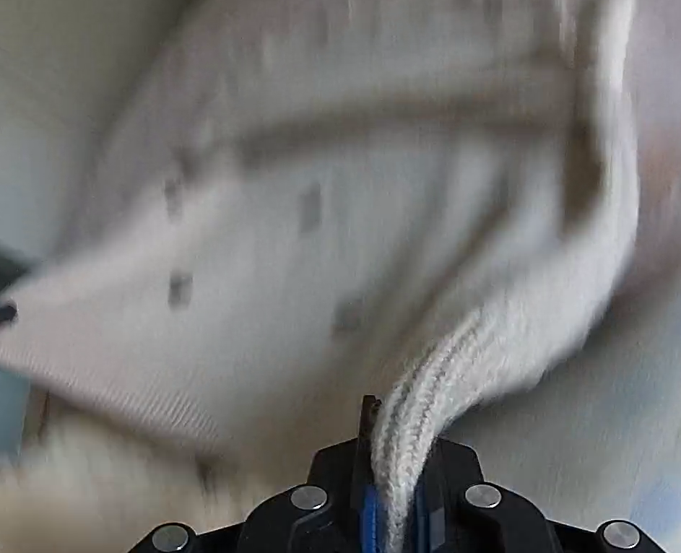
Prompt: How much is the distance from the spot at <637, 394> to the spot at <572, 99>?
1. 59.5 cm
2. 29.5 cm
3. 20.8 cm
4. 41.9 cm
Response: 3.

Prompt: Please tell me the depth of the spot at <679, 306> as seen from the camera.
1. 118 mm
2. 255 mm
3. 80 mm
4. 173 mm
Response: 4.

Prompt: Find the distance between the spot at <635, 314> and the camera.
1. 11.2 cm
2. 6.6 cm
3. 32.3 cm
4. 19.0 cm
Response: 4.

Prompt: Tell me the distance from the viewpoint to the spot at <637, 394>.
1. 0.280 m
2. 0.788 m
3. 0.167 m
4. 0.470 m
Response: 3.

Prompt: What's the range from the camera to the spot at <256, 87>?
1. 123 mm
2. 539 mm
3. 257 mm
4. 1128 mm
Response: 2.

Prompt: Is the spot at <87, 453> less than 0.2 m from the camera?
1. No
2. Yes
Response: 1.

